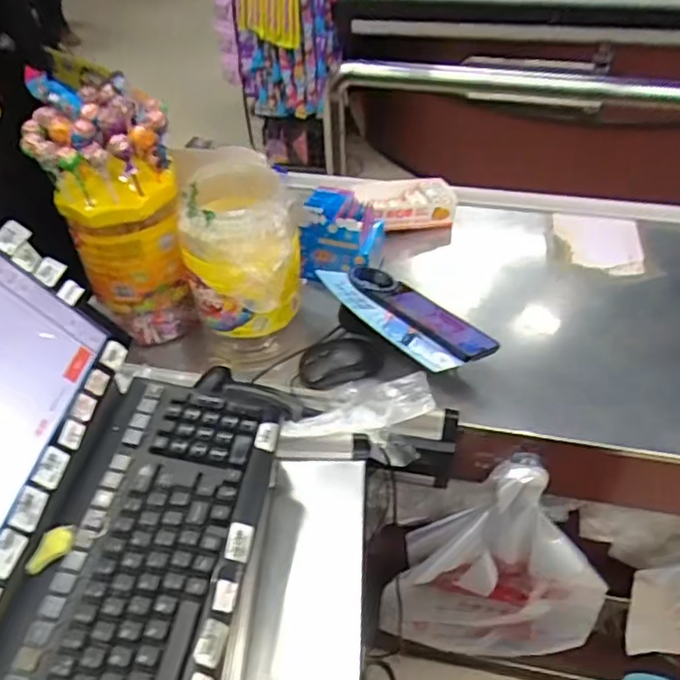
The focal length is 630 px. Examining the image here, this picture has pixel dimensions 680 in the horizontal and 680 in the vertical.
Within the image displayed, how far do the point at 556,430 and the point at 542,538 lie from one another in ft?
0.698

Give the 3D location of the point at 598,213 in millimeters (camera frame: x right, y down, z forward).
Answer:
(424, -208, 1031)

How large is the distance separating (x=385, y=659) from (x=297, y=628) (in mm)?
702

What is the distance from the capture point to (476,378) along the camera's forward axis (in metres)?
0.842

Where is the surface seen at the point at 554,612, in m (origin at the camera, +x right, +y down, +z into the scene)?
(0.361, 0.460, 1.056)

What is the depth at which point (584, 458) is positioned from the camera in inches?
30.36

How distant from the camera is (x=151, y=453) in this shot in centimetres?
59.0

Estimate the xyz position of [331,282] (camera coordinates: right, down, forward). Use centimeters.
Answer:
(-1.1, -7.9, 86.1)

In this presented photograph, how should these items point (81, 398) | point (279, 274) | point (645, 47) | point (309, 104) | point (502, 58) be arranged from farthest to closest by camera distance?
1. point (309, 104)
2. point (502, 58)
3. point (645, 47)
4. point (279, 274)
5. point (81, 398)

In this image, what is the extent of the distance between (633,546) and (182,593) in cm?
84.2

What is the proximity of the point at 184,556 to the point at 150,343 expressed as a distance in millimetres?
446

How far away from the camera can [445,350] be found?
30.11 inches

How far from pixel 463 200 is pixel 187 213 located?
523mm

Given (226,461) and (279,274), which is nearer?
(226,461)

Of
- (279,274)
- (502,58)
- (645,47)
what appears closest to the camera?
(279,274)

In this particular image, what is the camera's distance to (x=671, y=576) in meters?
0.878

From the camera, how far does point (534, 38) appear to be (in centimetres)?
167.4

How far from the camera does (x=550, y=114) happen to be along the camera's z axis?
191.8 cm

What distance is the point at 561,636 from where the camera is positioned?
111.2 cm

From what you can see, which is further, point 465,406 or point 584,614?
point 584,614

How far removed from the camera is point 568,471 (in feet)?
2.597

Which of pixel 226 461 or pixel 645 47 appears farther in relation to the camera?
pixel 645 47

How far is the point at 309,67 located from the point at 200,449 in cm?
248.6
